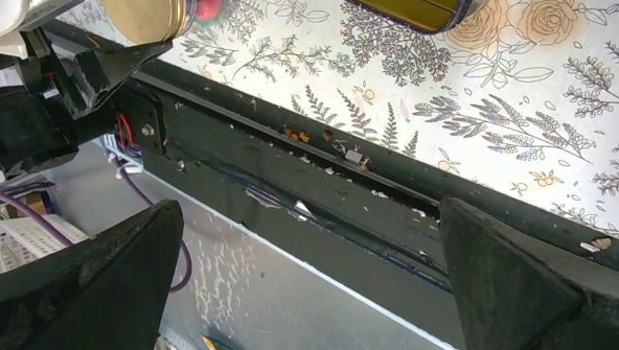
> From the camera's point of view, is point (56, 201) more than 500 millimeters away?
Yep.
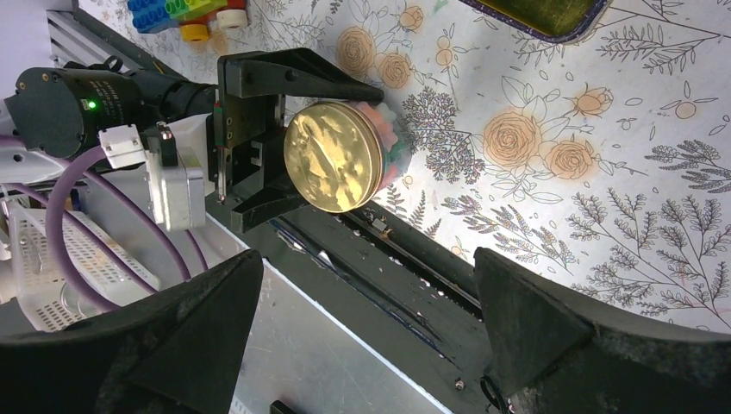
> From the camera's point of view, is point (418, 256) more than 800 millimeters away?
Nope.
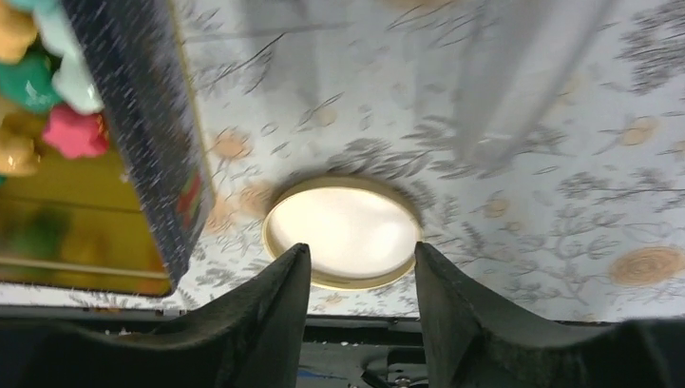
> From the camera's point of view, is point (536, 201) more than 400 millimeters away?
Nope.
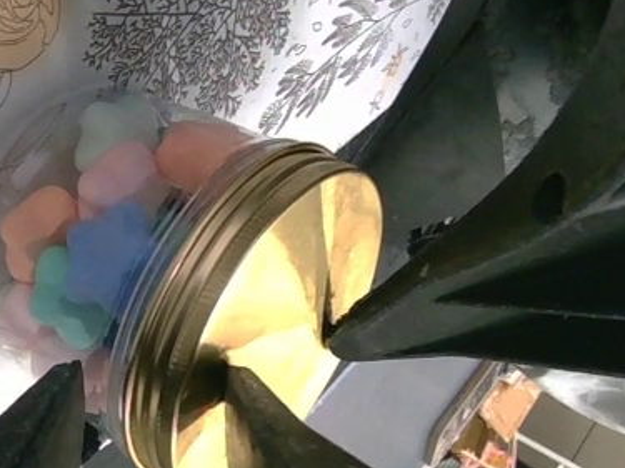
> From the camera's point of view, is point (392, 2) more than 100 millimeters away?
Yep.
